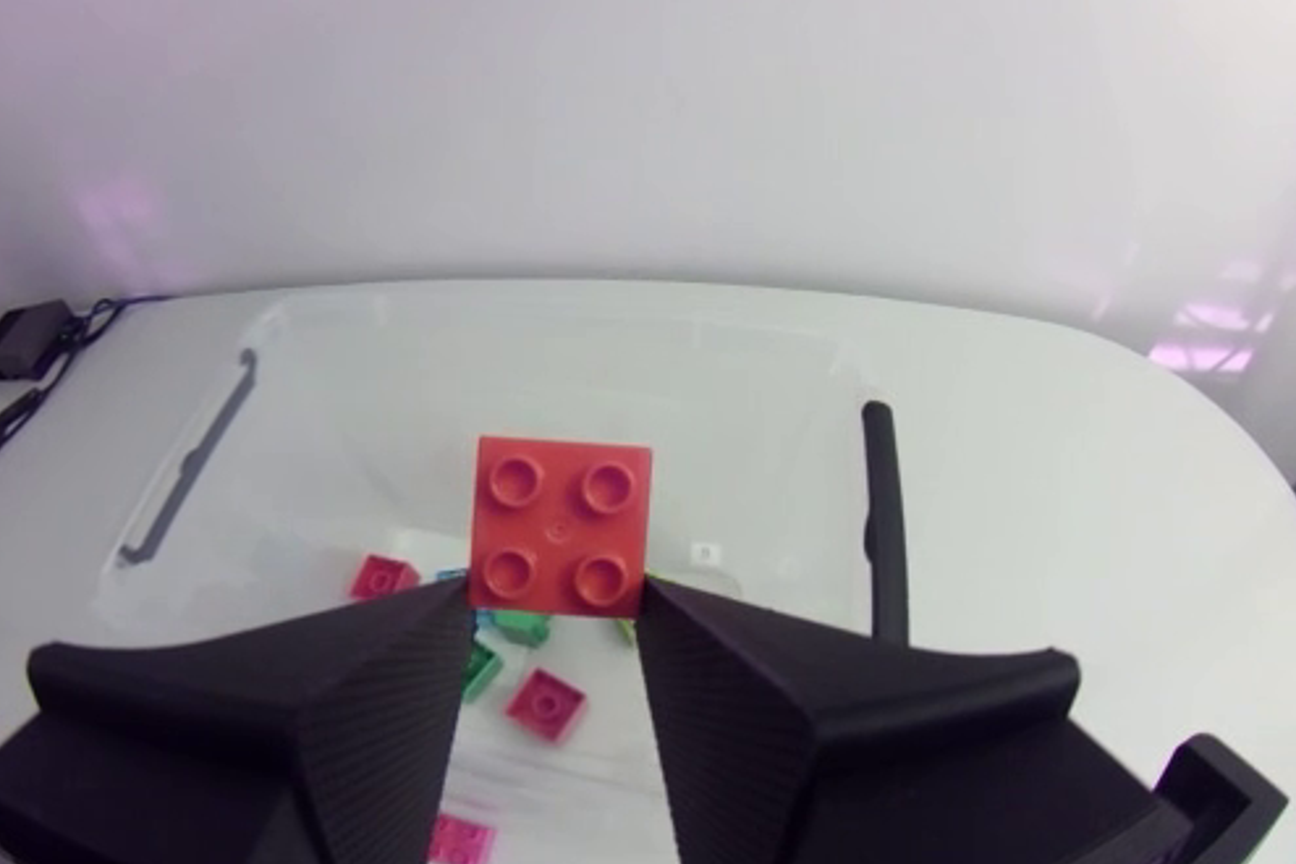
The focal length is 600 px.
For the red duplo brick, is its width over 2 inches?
no
